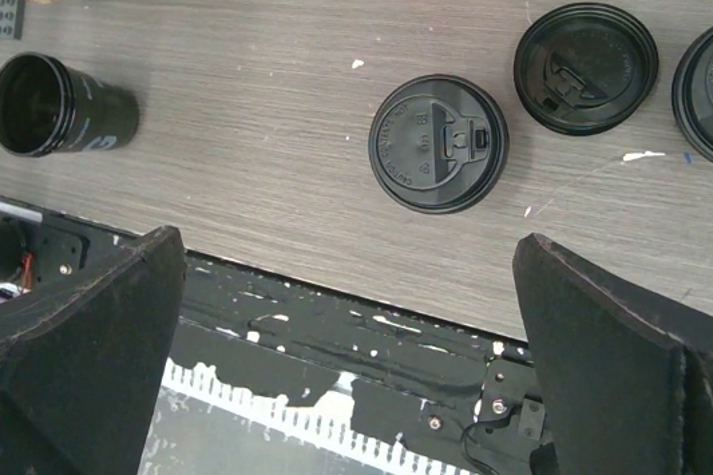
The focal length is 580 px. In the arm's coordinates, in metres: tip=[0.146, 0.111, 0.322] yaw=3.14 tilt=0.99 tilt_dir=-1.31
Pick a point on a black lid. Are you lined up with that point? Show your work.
Black lid: at (439, 127)
Where the gripper would land if lowered straight down: (503, 222)
Gap right in the picture: about -0.025 m
Gap up in the picture: about 0.061 m
Picture right, in the arm's axes = (cos(yaw), sin(yaw)) = (cos(3.14), sin(3.14)) = (-1.000, 0.002)
Picture up, in the arm's axes = (-sin(yaw), cos(yaw)) = (-0.002, -1.000)
Move = gap right * picture right + gap up * picture up = -0.025 * (-1.000, 0.002) + 0.061 * (-0.002, -1.000) = (0.025, -0.061) m
New position = tip + move = (0.146, 0.111) + (0.025, -0.061) = (0.171, 0.050) m
Distance to move = sqrt(0.025^2 + (-0.061)^2) = 0.066 m
Lined up (within 0.02 m)? 0.066 >= 0.02, so no
